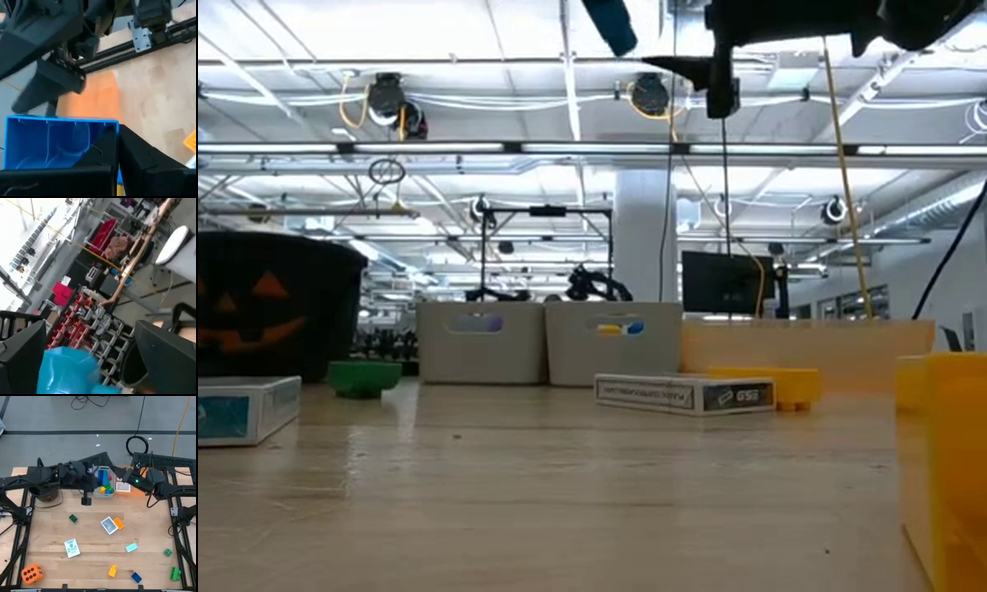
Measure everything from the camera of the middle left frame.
Robot, is the brick at (64, 369) under 2.1 centimetres from your finger tips?
=> No.
